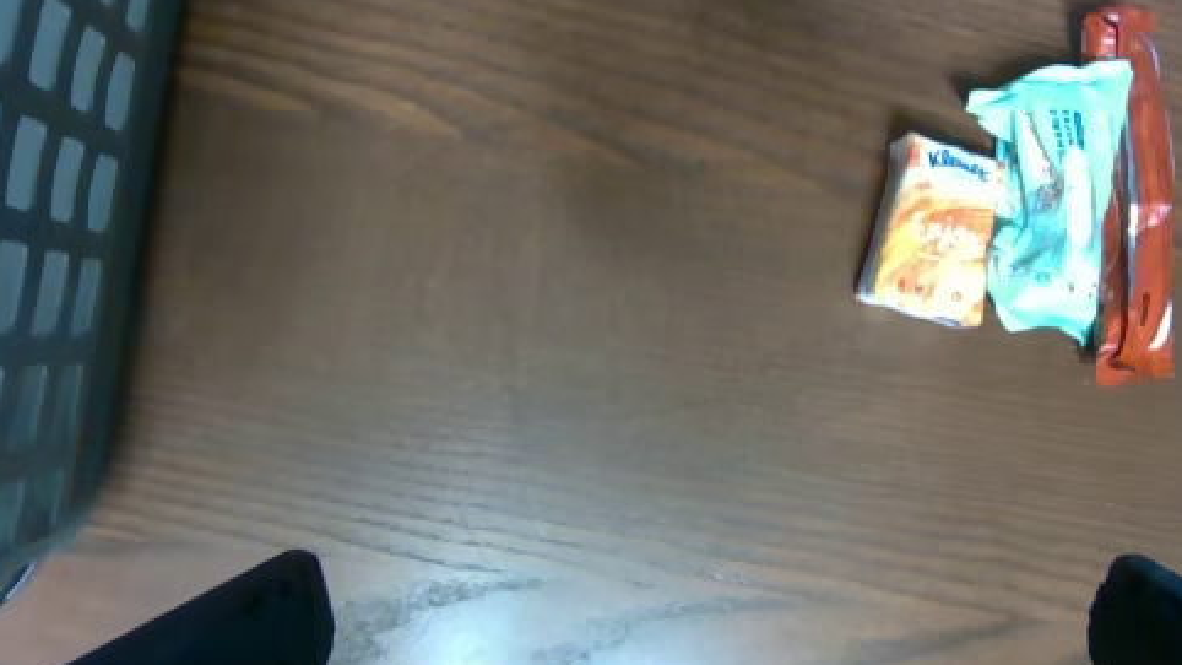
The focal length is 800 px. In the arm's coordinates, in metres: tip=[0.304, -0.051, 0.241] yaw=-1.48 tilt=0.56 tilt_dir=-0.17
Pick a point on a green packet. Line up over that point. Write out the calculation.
Green packet: at (1055, 116)
Going straight down, the gripper lands at: (612, 444)
Error right in the image ≈ 0.180 m
Error up in the image ≈ 0.139 m
Image right, in the arm's axes = (cos(yaw), sin(yaw)) = (cos(-1.48), sin(-1.48)) = (0.091, -0.996)
Image up, in the arm's axes = (-sin(yaw), cos(yaw)) = (0.996, 0.091)
Move = error right × image right + error up × image up = 0.180 × (0.091, -0.996) + 0.139 × (0.996, 0.091) = (0.155, -0.167) m
New position = tip + move = (0.304, -0.051) + (0.155, -0.167) = (0.459, -0.218) m
Distance to move = √(0.155² + (-0.167)²) = 0.228 m
Lined up before moving (within 0.02 m)? 0.228 ≥ 0.02, so no
